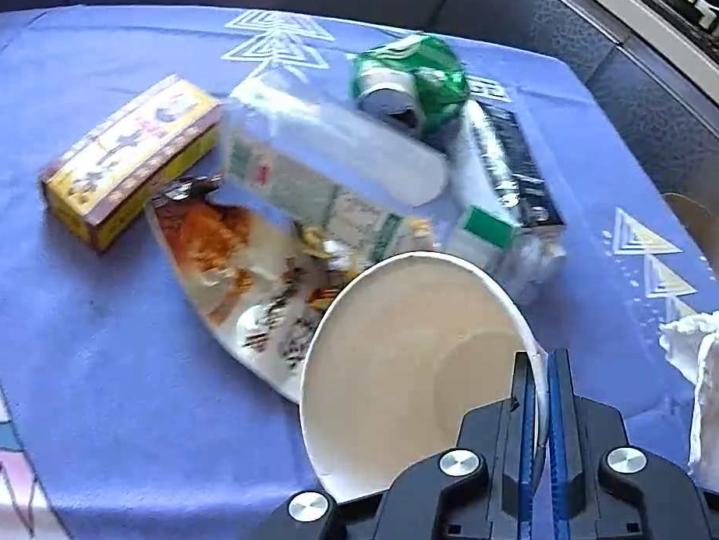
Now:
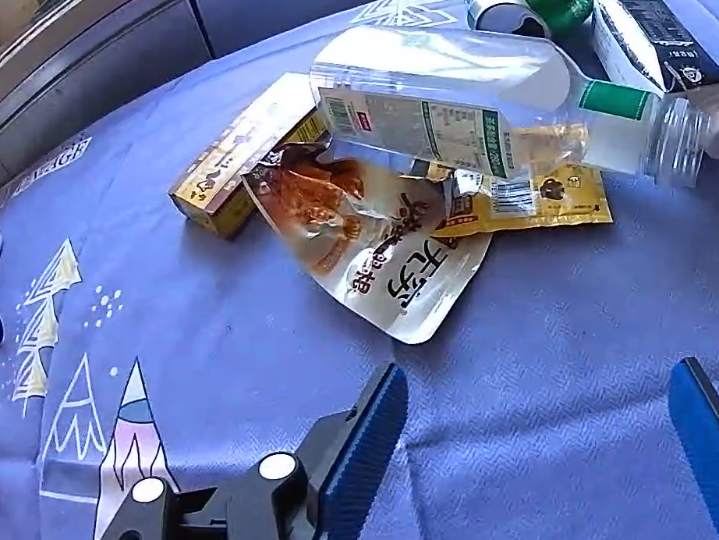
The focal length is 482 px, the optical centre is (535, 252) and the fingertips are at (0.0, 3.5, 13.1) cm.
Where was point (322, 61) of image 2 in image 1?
[242, 101]
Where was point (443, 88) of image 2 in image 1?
[352, 174]
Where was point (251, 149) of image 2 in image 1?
[138, 158]
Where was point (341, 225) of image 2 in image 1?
[233, 277]
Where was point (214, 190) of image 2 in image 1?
[96, 195]
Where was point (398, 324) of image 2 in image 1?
[289, 384]
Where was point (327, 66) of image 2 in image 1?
[247, 111]
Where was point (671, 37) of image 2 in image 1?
[526, 171]
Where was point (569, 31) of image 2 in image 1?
[436, 128]
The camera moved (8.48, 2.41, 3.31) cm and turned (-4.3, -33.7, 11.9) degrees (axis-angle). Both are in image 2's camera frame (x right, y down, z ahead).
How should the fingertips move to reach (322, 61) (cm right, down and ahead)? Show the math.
Same point in image 1: (242, 101)
Lens distortion: too large to triangulate
Depth ≈ 22.6 cm
Right of the camera ≈ -11.4 cm
Down from the camera ≈ -10.3 cm
Offset = (right, down, depth) - fingertips = (-11.4, -10.3, 22.6) - (0.0, 3.5, 13.1) = (-11.4, -13.8, 9.5) cm
Would the fingertips close on that exact spot? no
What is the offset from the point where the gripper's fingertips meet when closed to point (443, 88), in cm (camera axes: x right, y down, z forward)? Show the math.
Same point in image 1: (352, 174)
Lens distortion: small
Without the rotation = (352, 174) rotated by (4.3, 33.7, -11.9) degrees = (628, 149)
Parallax in x = 628 - 443 = 185 px
Pixels from centre = 628 - 535 = 93 px
Depth = (focal length · move right - pixels from centre · move ahead) / parallax = (482 · 8.48 - 93 · 3.31) / 185 = (4087.36 - 307.83) / 185 = 3779.53 / 185 = 20.4 cm
Right of the camera ≈ -4.1 cm
Down from the camera ≈ -7.3 cm
Offset = (right, down, depth) - fingertips = (-4.1, -7.3, 20.4) - (0.0, 3.5, 13.1) = (-4.1, -10.8, 7.3) cm
Would the fingertips close on that exact spot? no
